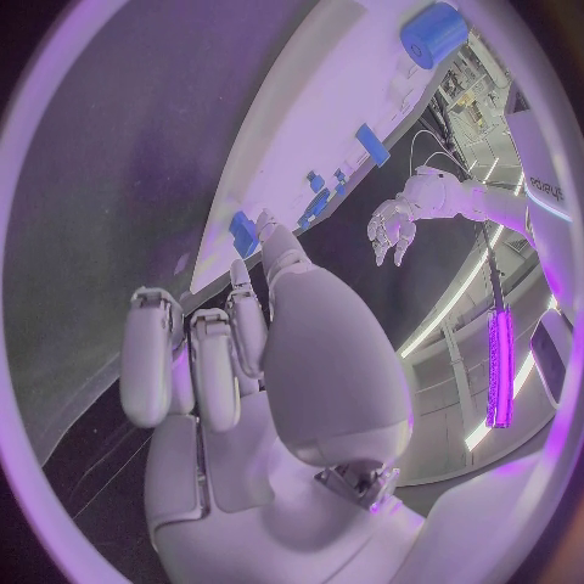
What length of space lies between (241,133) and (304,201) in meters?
0.188

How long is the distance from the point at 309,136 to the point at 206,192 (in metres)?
0.071

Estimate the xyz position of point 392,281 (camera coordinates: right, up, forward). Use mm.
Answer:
(752, 59, 1026)

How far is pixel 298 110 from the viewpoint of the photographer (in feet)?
0.200

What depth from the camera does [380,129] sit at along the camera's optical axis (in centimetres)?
19.1

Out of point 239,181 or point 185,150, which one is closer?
point 185,150

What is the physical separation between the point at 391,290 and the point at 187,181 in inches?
49.67

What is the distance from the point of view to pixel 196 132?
5.1 centimetres

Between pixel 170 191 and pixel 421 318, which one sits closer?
pixel 170 191

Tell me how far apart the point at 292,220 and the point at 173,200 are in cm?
22.9

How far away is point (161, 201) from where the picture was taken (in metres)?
0.062

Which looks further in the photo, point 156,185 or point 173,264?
point 173,264

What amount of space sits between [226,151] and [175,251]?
6.6 cm

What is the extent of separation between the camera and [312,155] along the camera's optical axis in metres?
0.109

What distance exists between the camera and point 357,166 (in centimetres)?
28.8

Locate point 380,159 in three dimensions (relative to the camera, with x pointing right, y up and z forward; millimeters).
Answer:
(92, 104, 126)

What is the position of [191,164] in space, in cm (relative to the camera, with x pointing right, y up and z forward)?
(-4.6, 4.9, 6.2)

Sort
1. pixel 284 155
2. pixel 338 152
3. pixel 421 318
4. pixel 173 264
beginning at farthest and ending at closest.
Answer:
pixel 421 318 → pixel 338 152 → pixel 173 264 → pixel 284 155

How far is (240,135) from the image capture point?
0.230ft

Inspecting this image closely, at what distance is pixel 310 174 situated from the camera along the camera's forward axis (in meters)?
0.131

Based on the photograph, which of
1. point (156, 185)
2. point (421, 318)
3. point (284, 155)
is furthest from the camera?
point (421, 318)

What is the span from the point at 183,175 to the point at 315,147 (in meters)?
0.093

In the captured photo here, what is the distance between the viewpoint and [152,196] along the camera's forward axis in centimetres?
5.6
